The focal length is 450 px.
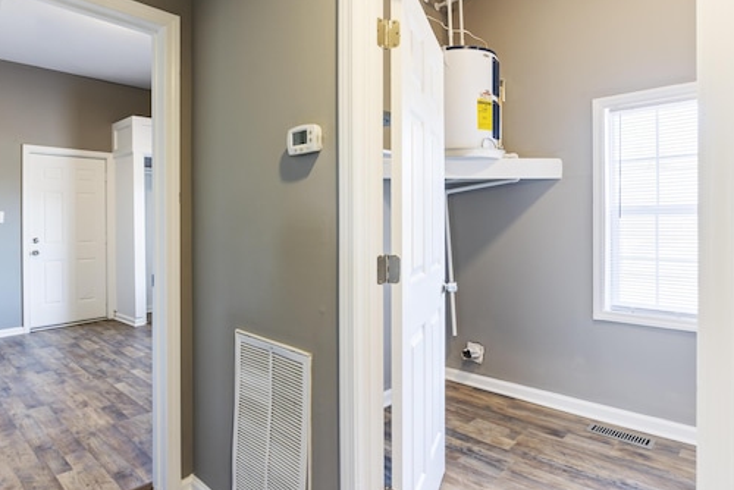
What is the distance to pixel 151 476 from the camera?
223 centimetres

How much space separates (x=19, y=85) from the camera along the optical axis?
460 centimetres

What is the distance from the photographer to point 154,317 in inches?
82.1

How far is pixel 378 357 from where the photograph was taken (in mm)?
1439

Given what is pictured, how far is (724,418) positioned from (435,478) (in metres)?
1.39

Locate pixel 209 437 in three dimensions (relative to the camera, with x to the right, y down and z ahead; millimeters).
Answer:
(-702, 855, 2029)

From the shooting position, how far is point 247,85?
1.75 metres

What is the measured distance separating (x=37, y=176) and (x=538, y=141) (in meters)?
5.06

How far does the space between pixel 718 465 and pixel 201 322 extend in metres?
1.86

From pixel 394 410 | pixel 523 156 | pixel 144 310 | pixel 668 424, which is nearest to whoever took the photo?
pixel 394 410

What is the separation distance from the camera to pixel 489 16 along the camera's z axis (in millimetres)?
3076

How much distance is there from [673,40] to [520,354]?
6.81 ft

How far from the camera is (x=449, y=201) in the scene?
133 inches

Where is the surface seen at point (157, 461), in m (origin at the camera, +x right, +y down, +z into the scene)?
(-0.96, 0.99, 2.09)

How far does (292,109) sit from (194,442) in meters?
1.60

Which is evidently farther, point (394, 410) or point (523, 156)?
point (523, 156)

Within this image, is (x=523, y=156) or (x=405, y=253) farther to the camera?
(x=523, y=156)

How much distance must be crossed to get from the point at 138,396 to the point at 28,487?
1077 millimetres

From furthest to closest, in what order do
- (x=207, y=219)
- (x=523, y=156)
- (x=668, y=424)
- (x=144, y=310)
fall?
(x=144, y=310)
(x=523, y=156)
(x=668, y=424)
(x=207, y=219)

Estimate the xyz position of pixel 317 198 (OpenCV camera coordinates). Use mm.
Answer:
(-165, -157, 1491)

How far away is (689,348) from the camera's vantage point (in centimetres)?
248

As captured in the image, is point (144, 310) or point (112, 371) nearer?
point (112, 371)

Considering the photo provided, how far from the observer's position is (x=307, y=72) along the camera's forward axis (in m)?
1.49
